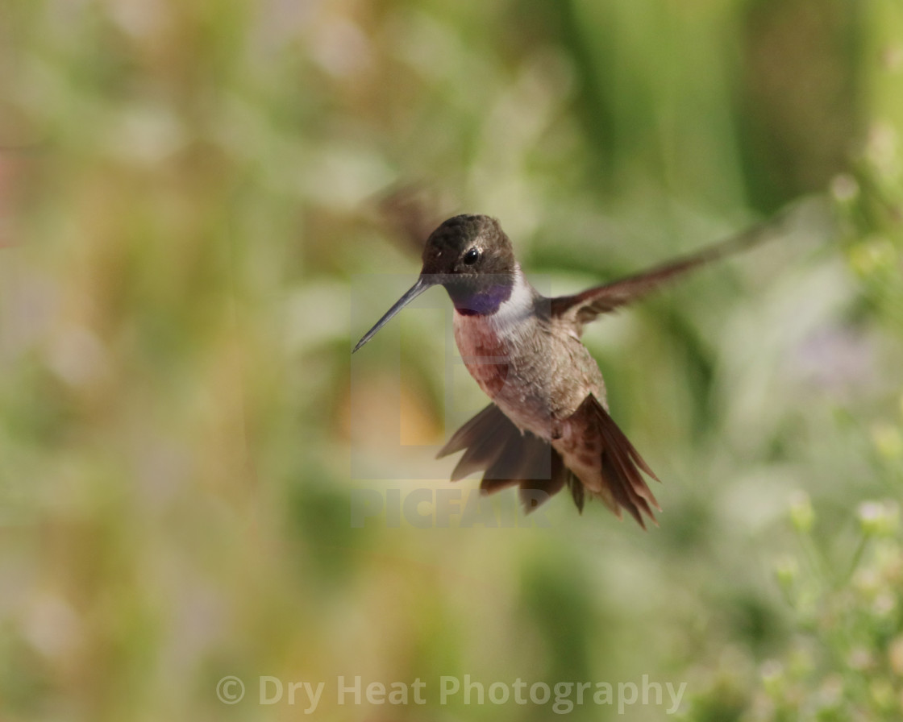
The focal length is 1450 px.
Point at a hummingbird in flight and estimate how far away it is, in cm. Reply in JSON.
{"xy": [540, 370], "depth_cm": 30.7}
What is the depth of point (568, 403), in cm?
31.5
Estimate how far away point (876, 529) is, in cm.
43.5
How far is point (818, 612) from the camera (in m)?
0.46
